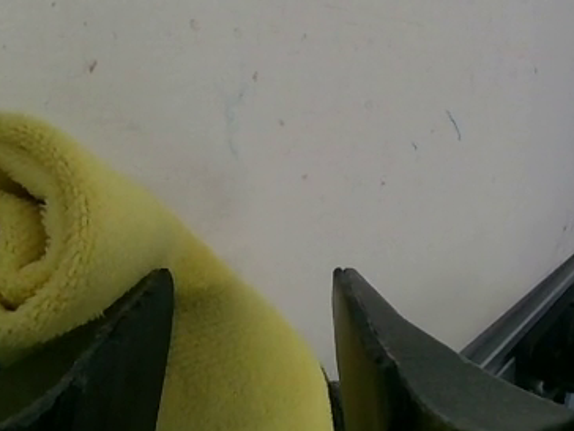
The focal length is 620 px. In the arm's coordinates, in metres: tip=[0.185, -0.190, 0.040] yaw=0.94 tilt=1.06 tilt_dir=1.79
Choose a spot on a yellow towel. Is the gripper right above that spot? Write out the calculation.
Yellow towel: at (10, 250)
Spot straight below the gripper: (217, 268)
Error right in the picture ≈ -0.053 m
Error up in the picture ≈ 0.015 m
Picture right, in the arm's axes = (cos(yaw), sin(yaw)) = (cos(0.94), sin(0.94)) = (0.590, 0.808)
Picture up, in the arm's axes = (-sin(yaw), cos(yaw)) = (-0.808, 0.590)
Move = error right × picture right + error up × picture up = -0.053 × (0.590, 0.808) + 0.015 × (-0.808, 0.590) = (-0.043, -0.034) m
New position = tip + move = (0.185, -0.190) + (-0.043, -0.034) = (0.142, -0.224) m
Length of the move = √((-0.043)² + (-0.034)²) = 0.055 m
Lined up (within 0.02 m)? 0.055 ≥ 0.02, so no
